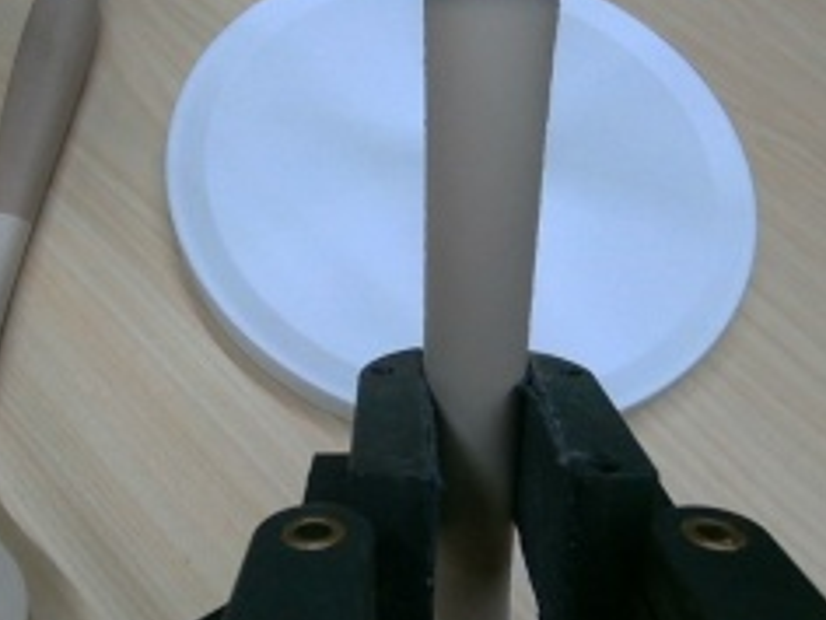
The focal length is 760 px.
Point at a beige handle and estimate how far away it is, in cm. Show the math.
Pixel: (57, 43)
Edges: (12, 80), (75, 99)
Apparent size = sqrt((75 - 12)^2 + (99 - 80)^2) = 66 px
Real size ≈ 2.1 cm
Distance = focal length * real size / apparent size = 760 * 2.1 / 66 = 24.2 cm
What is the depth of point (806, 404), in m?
0.25
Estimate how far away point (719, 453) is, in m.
0.24
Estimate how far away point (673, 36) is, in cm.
31.7
